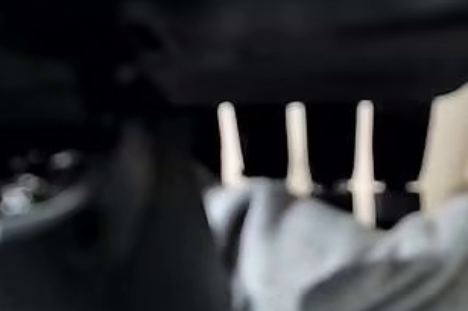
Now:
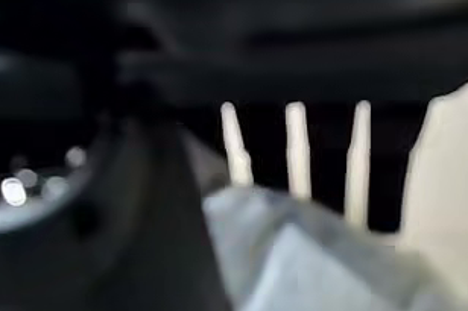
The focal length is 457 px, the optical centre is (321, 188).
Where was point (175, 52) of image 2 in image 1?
on the gripper
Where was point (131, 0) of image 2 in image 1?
on the gripper
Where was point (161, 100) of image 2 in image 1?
on the gripper
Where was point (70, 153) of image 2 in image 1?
on the gripper
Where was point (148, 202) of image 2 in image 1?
on the gripper
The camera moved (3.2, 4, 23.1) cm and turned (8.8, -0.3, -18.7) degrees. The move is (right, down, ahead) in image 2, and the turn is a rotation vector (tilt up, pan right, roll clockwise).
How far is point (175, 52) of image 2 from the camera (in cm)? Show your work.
Match in image 1: it moves with the camera, so can't triangulate
Estimated depth ≈ 5.5 cm
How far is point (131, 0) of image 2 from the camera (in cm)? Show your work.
Match in image 1: it moves with the camera, so can't triangulate
Estimated depth ≈ 4.9 cm
